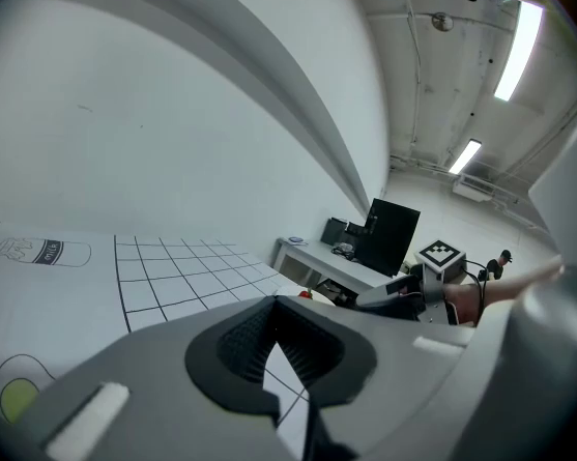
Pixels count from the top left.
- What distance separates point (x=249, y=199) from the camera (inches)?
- 26.5 inches
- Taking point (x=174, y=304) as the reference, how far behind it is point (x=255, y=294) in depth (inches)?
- 4.6 inches
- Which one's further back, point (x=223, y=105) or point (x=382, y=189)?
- point (x=382, y=189)
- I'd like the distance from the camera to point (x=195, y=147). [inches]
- 16.3 inches
